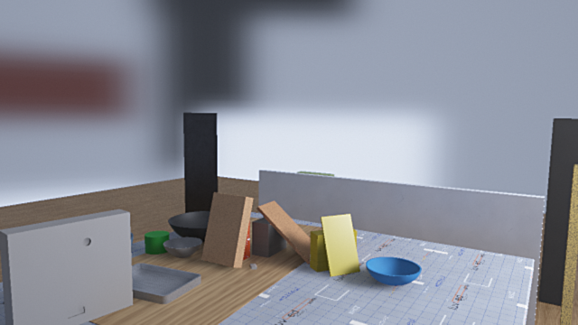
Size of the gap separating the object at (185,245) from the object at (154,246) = 0.7 cm
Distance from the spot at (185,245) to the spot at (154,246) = 7.0 cm
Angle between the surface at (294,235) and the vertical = 51 degrees
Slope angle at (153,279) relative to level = 0 degrees
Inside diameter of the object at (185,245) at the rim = 8.3 cm
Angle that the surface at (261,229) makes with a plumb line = 0 degrees
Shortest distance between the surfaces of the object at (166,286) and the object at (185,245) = 6.6 cm
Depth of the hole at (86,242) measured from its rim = 0.5 cm
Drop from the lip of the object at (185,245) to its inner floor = 2.4 cm
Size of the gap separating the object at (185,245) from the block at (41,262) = 19.2 cm
